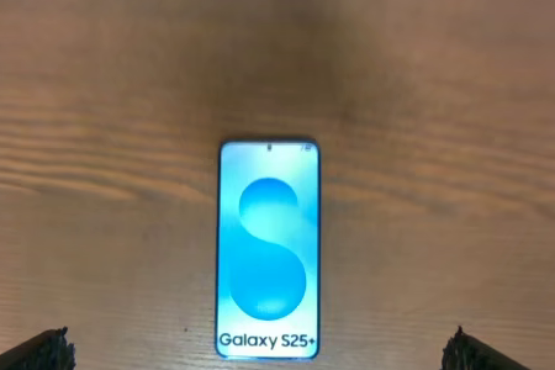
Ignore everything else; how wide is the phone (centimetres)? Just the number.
7.2

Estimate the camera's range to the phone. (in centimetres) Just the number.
28.5

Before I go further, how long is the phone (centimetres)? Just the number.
15.7

